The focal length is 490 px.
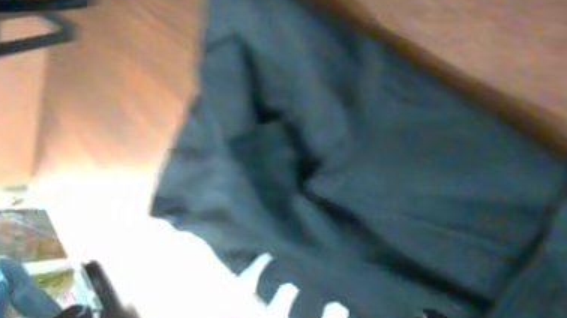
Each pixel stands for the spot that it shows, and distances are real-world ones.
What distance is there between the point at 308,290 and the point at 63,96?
577mm

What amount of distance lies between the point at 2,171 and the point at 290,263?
28.72 inches

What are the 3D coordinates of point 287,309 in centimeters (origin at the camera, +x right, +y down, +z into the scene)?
(0.2, 9.6, 31.1)

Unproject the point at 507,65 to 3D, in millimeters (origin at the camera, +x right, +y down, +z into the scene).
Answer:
(101, -42, 226)

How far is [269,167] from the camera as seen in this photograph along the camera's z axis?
308mm

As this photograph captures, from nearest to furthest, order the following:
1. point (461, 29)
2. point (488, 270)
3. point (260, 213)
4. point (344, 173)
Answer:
point (488, 270) < point (461, 29) < point (344, 173) < point (260, 213)

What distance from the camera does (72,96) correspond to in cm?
69.4

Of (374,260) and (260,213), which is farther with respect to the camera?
(260,213)

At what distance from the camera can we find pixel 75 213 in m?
0.68

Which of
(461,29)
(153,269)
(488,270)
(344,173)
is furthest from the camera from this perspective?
(153,269)

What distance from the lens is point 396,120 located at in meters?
0.24

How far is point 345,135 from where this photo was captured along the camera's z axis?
266 millimetres

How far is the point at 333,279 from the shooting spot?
11.17 inches

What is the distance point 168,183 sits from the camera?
1.349ft

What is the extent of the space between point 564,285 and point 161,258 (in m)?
0.37

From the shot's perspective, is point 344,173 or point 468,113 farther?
point 344,173

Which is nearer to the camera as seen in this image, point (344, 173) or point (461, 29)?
point (461, 29)

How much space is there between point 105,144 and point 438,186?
1.540 feet

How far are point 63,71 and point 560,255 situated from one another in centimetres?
71.5

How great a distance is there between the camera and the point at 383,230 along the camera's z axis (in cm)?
25.6

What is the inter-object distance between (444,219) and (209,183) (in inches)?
7.62

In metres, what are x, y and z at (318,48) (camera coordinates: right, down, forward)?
(0.020, -0.065, 0.286)

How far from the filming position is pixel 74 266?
24.93 inches
